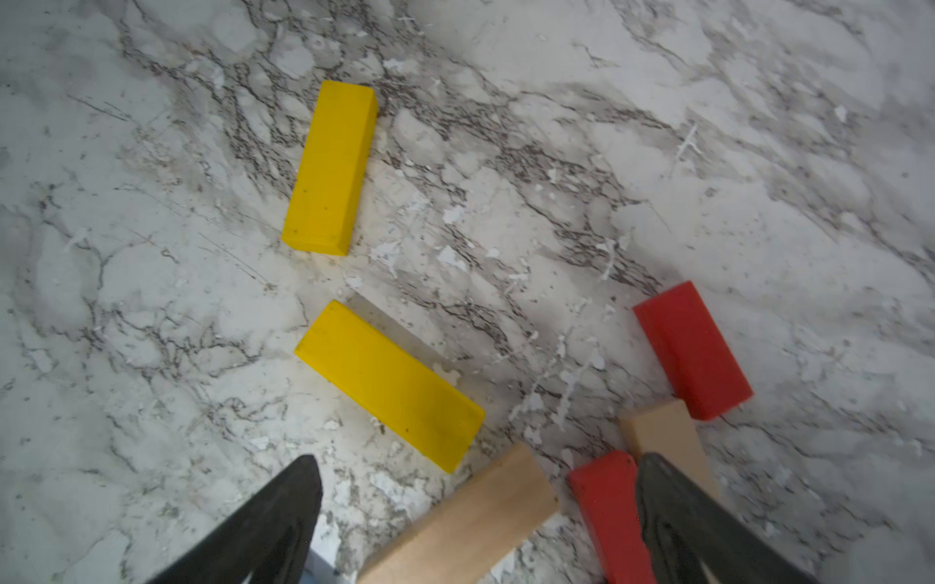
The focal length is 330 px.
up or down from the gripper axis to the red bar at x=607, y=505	down
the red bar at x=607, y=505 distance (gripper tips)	9.0 cm
